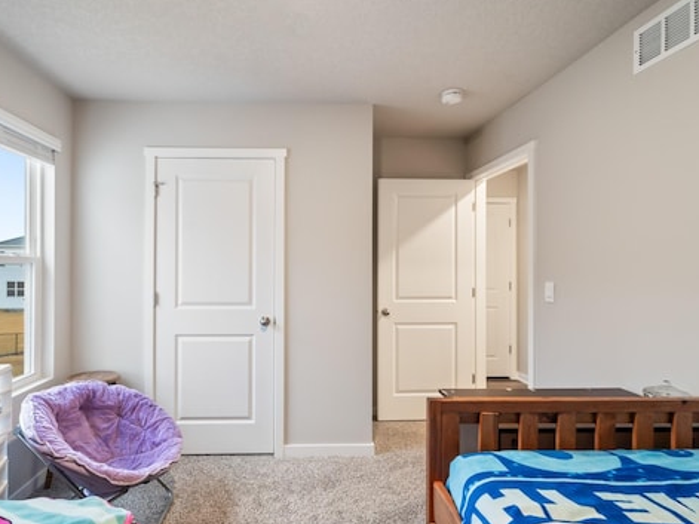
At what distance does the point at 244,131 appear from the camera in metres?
2.76

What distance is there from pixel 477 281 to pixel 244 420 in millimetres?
2206

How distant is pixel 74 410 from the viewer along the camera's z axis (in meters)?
1.99

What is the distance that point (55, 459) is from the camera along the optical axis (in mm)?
1559

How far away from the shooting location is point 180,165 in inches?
106

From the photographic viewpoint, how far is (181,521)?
1872mm

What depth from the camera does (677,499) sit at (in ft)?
3.45

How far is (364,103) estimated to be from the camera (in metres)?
2.83

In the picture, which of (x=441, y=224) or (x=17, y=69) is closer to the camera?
(x=17, y=69)

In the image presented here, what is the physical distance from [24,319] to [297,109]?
2.20 m

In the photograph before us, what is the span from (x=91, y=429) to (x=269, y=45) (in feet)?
7.37

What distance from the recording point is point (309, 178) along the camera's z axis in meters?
2.80

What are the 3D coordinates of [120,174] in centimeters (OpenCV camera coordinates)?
(-157, -60, 266)

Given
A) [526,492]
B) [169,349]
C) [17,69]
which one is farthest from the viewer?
[169,349]

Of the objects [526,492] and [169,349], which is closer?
[526,492]

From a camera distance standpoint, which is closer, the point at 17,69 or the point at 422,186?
the point at 17,69

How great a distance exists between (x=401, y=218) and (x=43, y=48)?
260 cm

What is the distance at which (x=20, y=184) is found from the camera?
7.35 feet

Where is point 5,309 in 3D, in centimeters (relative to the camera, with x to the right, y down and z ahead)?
(-195, 27, 211)

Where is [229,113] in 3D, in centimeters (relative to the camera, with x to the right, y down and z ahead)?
(-84, -101, 276)

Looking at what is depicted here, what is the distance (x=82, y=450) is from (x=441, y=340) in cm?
266

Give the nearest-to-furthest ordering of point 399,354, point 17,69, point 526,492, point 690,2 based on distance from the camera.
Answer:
point 526,492 < point 690,2 < point 17,69 < point 399,354

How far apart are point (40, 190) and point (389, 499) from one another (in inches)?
110
